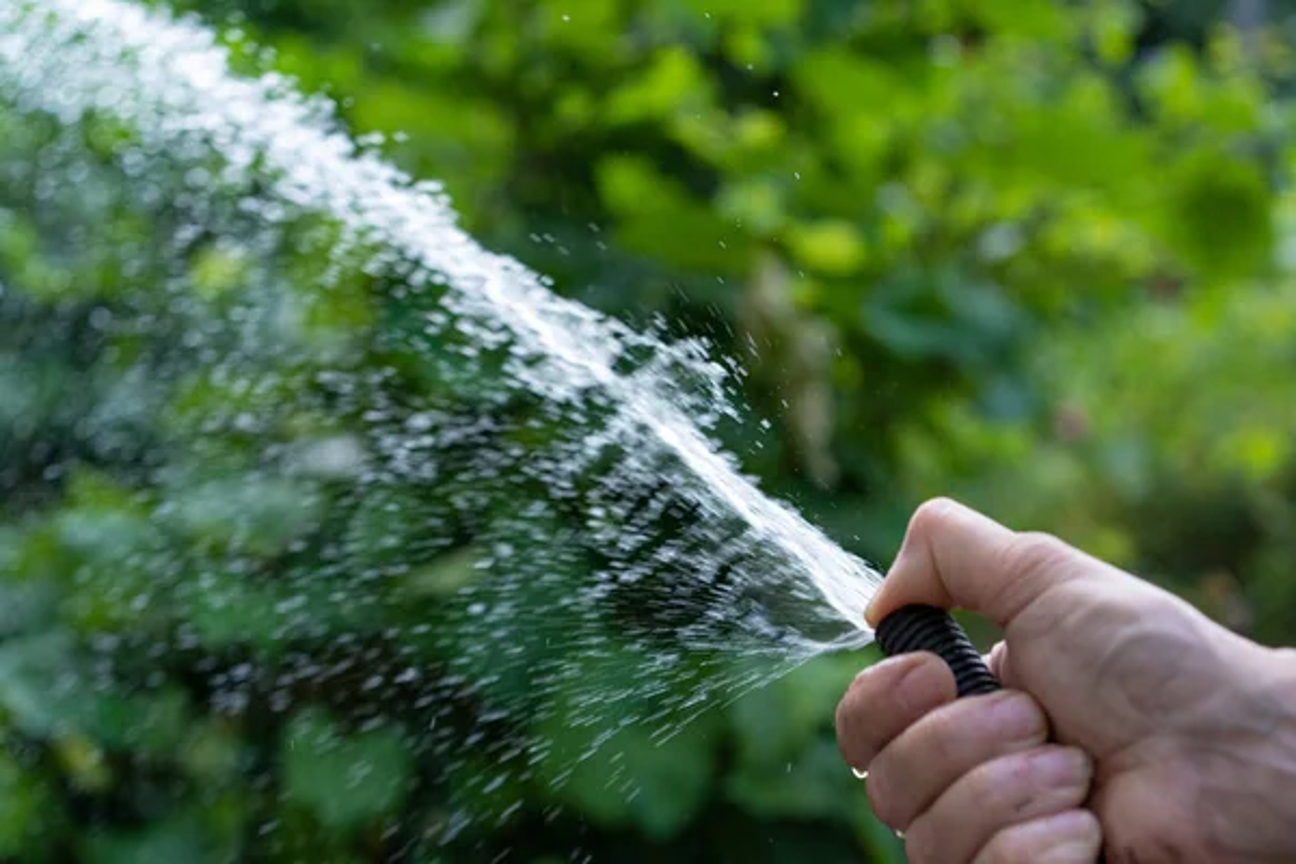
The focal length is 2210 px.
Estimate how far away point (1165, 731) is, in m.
0.532
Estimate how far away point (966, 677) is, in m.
0.544
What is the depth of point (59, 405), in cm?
72.4
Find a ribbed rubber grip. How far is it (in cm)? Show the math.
Location: (936, 642)
Opposite edges: (888, 616), (999, 683)
Size in pixels = sqrt((999 - 888)**2 + (683 - 616)**2) = 130 px
Real size ~ 3.2 cm
Distance = focal length * real size / size in pixels = 2210 * 3.2 / 130 = 54.4 cm
